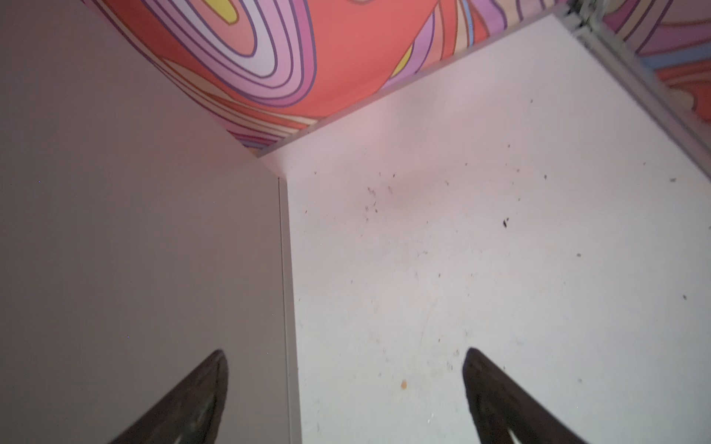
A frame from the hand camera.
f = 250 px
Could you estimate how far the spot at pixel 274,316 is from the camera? 31.0 centimetres.
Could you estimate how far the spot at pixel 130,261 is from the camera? 17.9 centimetres.
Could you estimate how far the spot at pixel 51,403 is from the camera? 12.7 centimetres.
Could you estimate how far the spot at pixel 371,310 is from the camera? 30.4 centimetres.
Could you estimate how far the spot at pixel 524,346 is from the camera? 23.7 centimetres.
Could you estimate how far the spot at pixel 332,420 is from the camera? 28.0 centimetres.
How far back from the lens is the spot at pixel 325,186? 40.0 centimetres.
